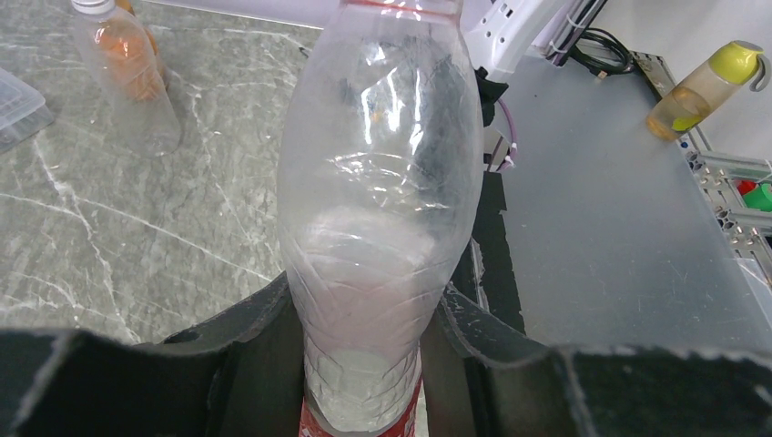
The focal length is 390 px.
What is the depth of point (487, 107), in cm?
47.7
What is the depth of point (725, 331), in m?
0.533
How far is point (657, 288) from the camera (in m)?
0.547
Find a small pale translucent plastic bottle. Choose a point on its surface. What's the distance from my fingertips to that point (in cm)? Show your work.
Where the fingertips would meet: pixel (368, 267), depth ≈ 14.9 cm
Small pale translucent plastic bottle: pixel (114, 45), depth ≈ 36.5 cm
Ahead = object depth − fingertip depth = 36.5 − 14.9 = 21.6 cm
Right of the fingertips ≈ -24.8 cm
Down from the fingertips ≈ -18.2 cm
Straight-line distance = √(ahead² + right² + down²) = √(21.6² + (-24.8)² + (-18.2)²) = 37.6 cm
